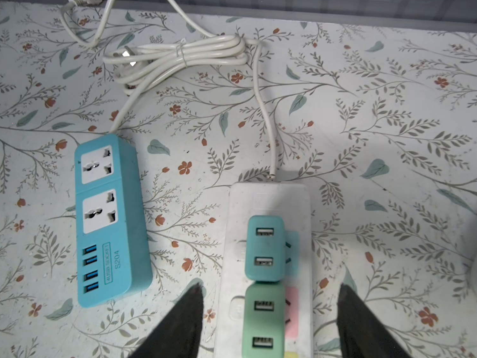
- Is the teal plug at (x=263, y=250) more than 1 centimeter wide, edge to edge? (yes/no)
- yes
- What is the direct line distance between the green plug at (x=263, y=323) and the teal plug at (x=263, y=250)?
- 4.0 centimeters
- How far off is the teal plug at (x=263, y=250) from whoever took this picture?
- 14.5 centimeters
